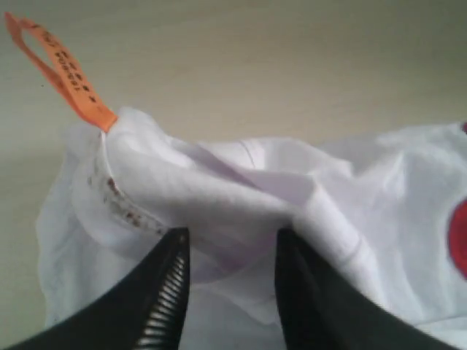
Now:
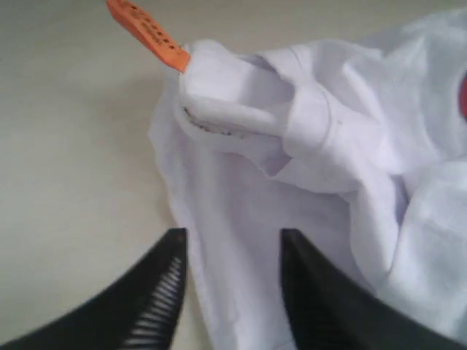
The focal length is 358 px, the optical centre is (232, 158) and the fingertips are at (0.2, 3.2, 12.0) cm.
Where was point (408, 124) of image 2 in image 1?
[385, 263]
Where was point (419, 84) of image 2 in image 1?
[397, 214]
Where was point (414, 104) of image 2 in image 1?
[392, 239]
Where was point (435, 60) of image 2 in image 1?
[417, 187]
